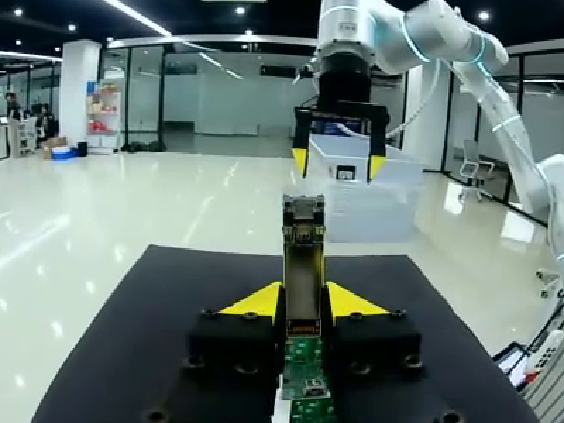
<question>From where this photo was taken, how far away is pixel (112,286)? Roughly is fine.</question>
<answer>about 170 cm</answer>
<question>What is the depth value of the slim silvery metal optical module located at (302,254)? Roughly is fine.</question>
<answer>about 11 cm</answer>
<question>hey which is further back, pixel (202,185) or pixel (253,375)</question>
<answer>pixel (202,185)</answer>
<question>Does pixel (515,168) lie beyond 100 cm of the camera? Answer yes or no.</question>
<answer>no</answer>
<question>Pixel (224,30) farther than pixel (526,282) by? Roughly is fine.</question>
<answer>about 317 cm</answer>
